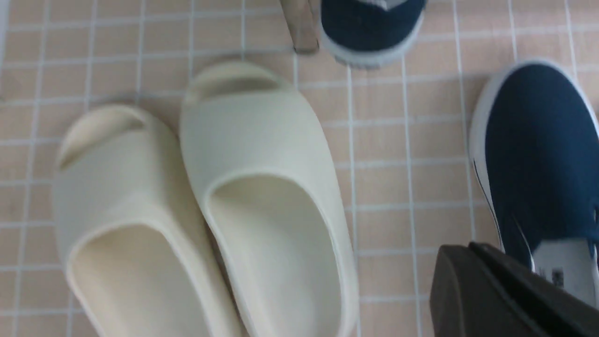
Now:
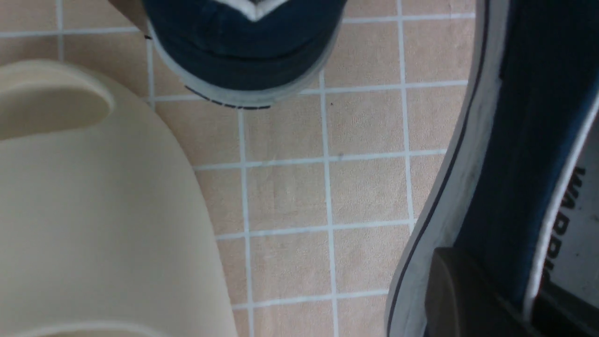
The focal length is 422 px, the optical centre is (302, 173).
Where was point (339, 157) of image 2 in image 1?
[415, 119]
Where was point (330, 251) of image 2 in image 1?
[409, 179]
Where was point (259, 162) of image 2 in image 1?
[361, 121]
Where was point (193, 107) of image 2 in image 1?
[320, 88]
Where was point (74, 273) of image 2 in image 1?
[270, 153]
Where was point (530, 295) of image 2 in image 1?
on the gripper
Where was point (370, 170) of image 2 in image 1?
[436, 126]
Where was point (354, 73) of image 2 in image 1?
[424, 65]
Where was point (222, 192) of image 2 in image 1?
[337, 140]
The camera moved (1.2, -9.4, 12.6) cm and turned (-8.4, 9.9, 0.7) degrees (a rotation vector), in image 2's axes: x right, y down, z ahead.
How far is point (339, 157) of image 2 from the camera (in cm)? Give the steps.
Match in image 1: (415, 119)
Lens distortion: small
With the camera's turn undone = (415, 119) rotated by (8.4, -9.9, -0.7) degrees = (341, 56)
Parallax in y = 56 - 157 = -101 px
Pixels from centre = 56 - 173 = -117 px
Depth = (focal length · move down - pixels from centre · move ahead) / parallax = (422 · (-9.4) - (-117) · 12.6) / (-101) = (-3966.8 - (-1474.2)) / (-101) = -2492.6 / (-101) = 24.7 cm
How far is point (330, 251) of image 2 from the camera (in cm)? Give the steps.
Match in image 1: (409, 179)
Lens distortion: small
With the camera's turn undone = (409, 179) rotated by (8.4, -9.9, -0.7) degrees = (334, 117)
Parallax in y = 117 - 251 = -134 px
Pixels from centre = 117 - 173 = -56 px
Depth = (focal length · move down - pixels from centre · move ahead) / parallax = (422 · (-9.4) - (-56) · 12.6) / (-134) = (-3966.8 - (-705.6)) / (-134) = -3261.2 / (-134) = 24.3 cm
